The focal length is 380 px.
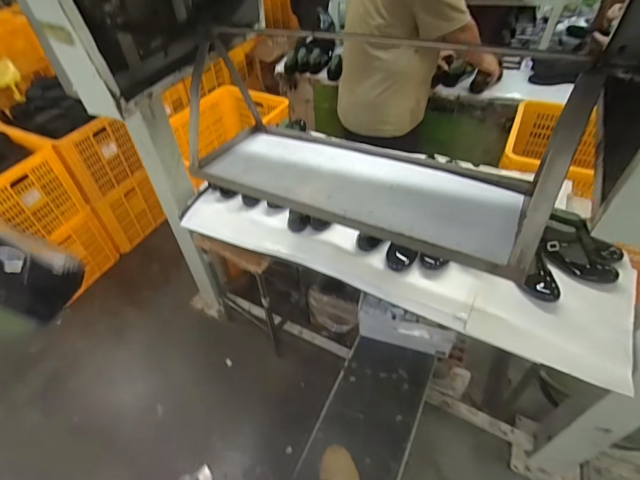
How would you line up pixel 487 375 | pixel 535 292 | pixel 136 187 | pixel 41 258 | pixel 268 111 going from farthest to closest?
pixel 136 187 → pixel 268 111 → pixel 487 375 → pixel 535 292 → pixel 41 258

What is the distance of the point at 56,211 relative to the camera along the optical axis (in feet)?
5.464

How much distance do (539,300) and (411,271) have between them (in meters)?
0.295

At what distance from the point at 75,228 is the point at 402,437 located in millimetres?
1726

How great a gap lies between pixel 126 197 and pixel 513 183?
6.116ft

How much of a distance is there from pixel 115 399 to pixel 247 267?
92.5cm

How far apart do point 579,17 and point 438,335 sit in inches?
80.06

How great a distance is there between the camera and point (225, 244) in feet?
4.164

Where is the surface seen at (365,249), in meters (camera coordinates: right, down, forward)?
(0.122, 0.026, 1.063)

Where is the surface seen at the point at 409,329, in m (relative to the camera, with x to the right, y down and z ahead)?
(0.275, 0.280, 1.210)

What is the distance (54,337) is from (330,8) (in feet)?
7.230

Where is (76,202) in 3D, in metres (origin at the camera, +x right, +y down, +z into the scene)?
(-1.201, -0.185, 1.747)

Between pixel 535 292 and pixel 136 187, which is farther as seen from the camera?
pixel 136 187

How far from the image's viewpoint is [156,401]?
1.511m

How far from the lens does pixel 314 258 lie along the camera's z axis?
1119 millimetres

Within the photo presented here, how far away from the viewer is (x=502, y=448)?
1306 mm

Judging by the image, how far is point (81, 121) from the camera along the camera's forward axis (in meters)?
1.640

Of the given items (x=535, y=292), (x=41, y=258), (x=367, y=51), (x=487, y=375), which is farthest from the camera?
(x=487, y=375)

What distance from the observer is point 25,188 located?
150.4 cm

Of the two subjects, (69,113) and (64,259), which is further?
(69,113)

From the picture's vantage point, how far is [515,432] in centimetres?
130.4

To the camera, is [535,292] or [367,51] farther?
[367,51]

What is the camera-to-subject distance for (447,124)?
1841 mm
